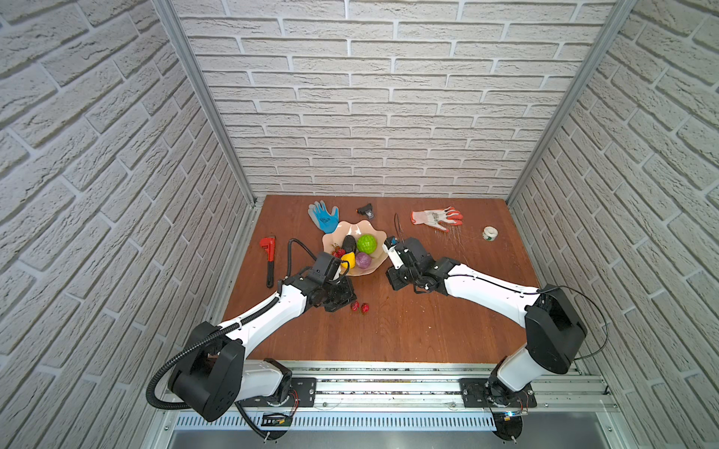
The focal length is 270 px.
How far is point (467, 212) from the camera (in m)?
1.228
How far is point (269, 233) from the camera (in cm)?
112.5
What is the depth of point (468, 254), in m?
1.069
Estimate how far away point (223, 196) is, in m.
1.044
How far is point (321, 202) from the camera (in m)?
1.202
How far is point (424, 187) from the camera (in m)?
1.237
